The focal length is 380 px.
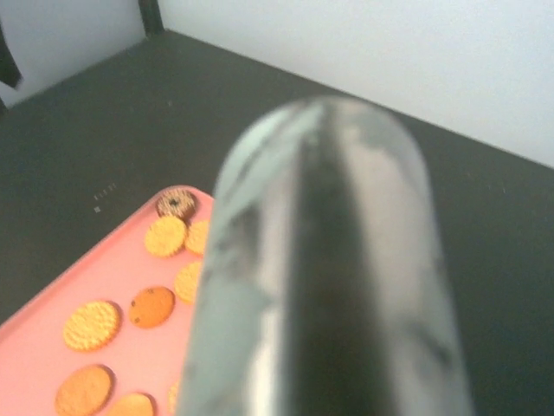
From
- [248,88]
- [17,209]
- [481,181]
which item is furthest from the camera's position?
[248,88]

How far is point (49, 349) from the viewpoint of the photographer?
342 mm

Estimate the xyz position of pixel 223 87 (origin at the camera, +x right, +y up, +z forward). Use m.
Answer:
(-0.088, 0.201, 0.634)

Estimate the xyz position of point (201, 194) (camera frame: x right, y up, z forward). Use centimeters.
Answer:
(-9.0, 1.6, 45.4)

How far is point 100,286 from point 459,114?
0.54 metres

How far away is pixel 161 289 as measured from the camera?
37.7cm

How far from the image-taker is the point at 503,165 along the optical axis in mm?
515

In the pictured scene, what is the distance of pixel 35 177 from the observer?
492 millimetres

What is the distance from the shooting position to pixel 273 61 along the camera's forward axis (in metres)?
0.71

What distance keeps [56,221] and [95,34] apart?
46.6cm

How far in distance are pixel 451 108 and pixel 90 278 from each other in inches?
21.42

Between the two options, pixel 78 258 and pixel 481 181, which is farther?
pixel 481 181

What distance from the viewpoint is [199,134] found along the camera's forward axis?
55.0cm

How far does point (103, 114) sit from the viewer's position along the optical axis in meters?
0.58

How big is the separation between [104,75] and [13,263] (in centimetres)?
38.2

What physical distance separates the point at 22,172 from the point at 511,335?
60.0 centimetres

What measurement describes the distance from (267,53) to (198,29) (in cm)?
17.1

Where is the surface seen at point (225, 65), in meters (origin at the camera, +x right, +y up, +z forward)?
(-0.092, 0.258, 0.685)

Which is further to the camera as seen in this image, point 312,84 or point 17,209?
point 312,84

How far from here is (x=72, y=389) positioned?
0.32m

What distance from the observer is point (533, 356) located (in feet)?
1.10

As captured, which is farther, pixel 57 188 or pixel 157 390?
pixel 57 188

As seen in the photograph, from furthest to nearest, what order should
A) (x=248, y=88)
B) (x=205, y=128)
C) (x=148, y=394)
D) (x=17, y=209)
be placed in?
1. (x=248, y=88)
2. (x=205, y=128)
3. (x=17, y=209)
4. (x=148, y=394)
